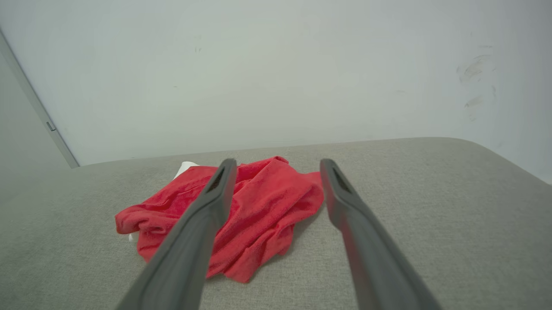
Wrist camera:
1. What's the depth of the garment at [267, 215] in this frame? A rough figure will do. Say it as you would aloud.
twenty-three centimetres
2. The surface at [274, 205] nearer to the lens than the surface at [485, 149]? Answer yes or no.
yes
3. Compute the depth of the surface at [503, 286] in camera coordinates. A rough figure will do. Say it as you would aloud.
eighteen centimetres
